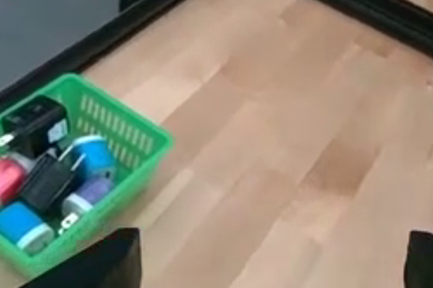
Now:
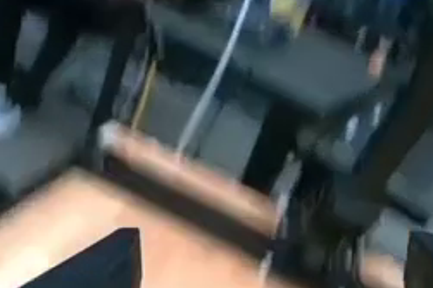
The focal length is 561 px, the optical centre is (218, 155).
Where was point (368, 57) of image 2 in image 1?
out of view
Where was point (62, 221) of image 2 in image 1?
[231, 13]
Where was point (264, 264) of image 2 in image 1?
out of view
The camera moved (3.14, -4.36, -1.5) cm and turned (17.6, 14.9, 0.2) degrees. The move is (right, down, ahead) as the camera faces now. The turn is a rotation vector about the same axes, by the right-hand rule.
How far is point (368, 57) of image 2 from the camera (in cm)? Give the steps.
Same point in image 1: out of view, so can't triangulate
Depth: about 153.9 cm
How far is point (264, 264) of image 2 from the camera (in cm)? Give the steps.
Same point in image 1: out of view, so can't triangulate
Depth: about 76.8 cm
